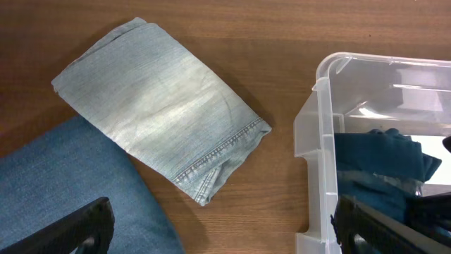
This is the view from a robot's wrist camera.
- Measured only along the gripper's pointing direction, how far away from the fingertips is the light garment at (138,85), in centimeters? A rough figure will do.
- Close to 22 cm.
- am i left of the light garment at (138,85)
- no
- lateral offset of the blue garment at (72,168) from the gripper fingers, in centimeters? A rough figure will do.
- Roughly 18 cm to the left for the blue garment at (72,168).
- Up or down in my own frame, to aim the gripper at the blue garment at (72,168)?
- For pointing at the blue garment at (72,168), the required vertical shift in the gripper's own frame is down.
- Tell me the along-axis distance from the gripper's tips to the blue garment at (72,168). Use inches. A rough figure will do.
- The blue garment at (72,168): 6 in.
